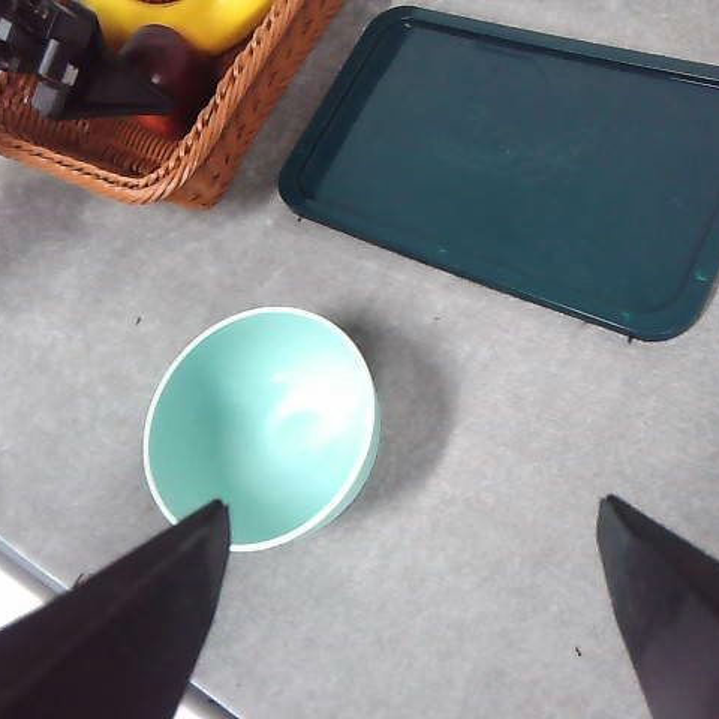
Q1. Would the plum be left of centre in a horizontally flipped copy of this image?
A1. no

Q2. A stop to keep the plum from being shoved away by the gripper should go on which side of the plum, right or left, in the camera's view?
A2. left

